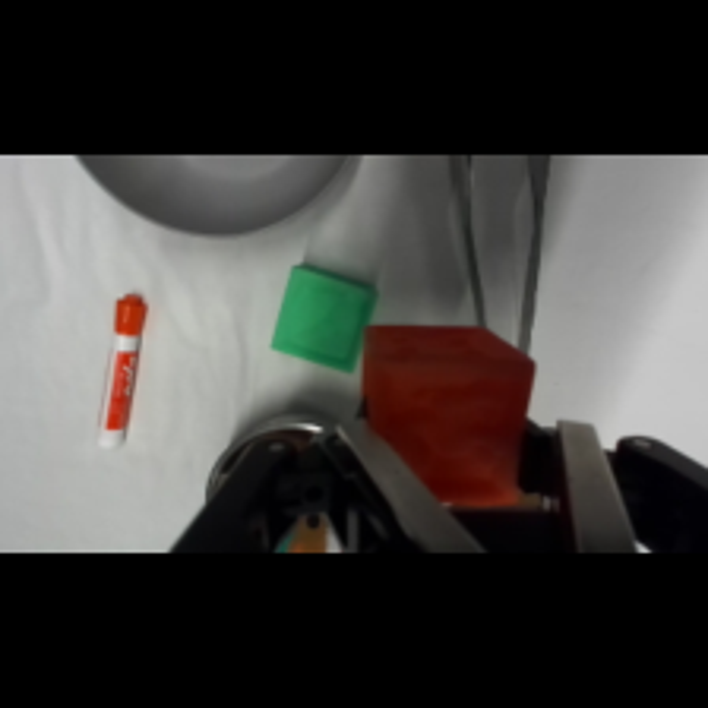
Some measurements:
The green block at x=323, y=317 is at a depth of 24 cm.
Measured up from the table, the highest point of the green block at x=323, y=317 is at 5 cm.
